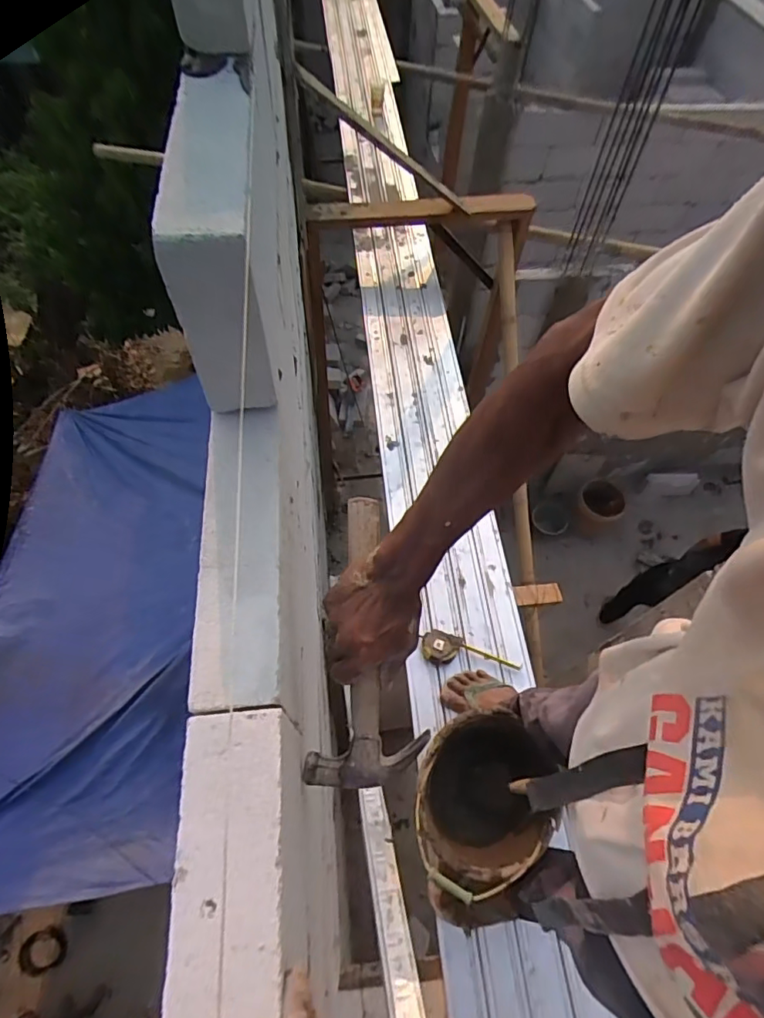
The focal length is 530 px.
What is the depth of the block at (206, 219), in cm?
58.1
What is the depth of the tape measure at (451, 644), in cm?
134.7
